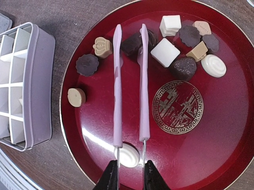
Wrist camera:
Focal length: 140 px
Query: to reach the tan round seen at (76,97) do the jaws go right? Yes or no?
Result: no
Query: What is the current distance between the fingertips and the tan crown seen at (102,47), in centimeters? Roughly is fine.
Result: 14
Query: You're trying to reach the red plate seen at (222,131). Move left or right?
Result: right
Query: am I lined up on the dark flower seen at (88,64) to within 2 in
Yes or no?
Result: no
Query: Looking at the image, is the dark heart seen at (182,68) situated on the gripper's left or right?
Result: right
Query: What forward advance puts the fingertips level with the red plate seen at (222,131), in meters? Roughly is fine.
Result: 0.06
